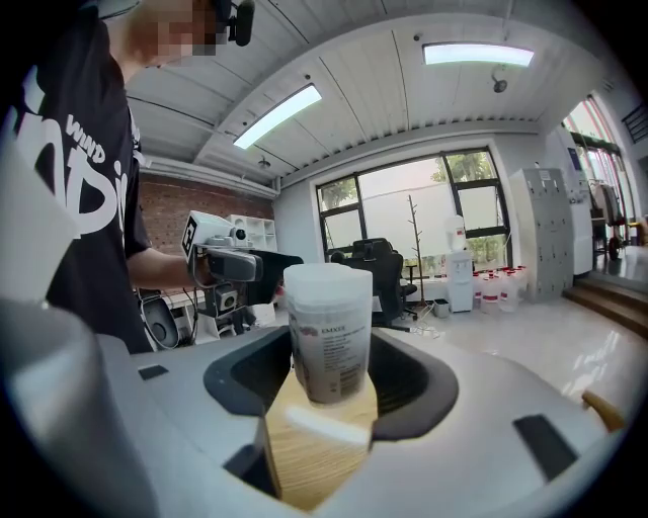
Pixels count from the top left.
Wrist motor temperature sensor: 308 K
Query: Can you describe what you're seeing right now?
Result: I see a labelled white plastic container between my gripper's jaws, with a person in a black T-shirt on the left and a bright room with windows, an office chair and grey lockers behind.
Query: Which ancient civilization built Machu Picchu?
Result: Machu Picchu was built by the Inca, though in the 15th century rather than in ancient times.
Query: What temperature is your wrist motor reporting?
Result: 308 K
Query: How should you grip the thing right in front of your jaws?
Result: Gently around its sides, keeping it upright.
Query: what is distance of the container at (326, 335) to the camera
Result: 0.07 m from the camera.
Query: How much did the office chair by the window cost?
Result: I can't tell from the photo.
